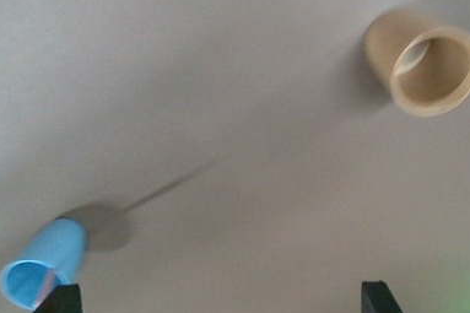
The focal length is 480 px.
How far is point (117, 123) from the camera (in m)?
0.592
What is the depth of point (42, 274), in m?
0.615
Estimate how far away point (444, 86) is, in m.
0.473
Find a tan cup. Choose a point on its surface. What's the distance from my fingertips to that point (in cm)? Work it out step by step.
Where the fingertips would meet: pixel (223, 287), depth ≈ 16.4 cm
Tan cup: pixel (427, 60), depth ≈ 52.4 cm
Ahead = object depth - fingertip depth = 52.4 - 16.4 = 36.0 cm
Right of the fingertips ≈ 20.2 cm
Down from the fingertips ≈ -12.0 cm
Distance = sqrt(ahead^2 + right^2 + down^2) = sqrt(36.0^2 + 20.2^2 + (-12.0)^2) = 43.0 cm
